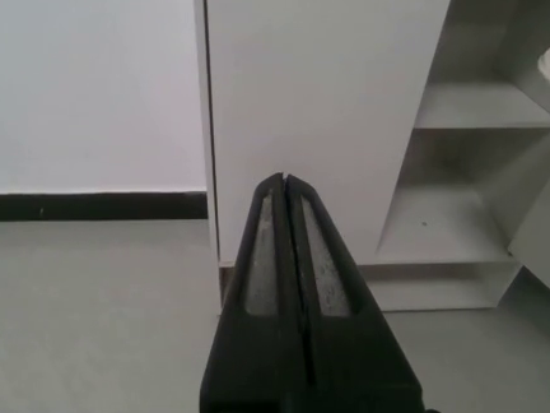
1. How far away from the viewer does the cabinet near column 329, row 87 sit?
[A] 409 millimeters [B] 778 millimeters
A
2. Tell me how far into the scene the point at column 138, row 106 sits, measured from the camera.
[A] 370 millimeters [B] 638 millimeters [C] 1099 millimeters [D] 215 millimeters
B
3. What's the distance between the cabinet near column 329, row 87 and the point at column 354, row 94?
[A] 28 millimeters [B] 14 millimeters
A
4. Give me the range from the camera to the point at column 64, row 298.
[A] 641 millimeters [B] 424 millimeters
A
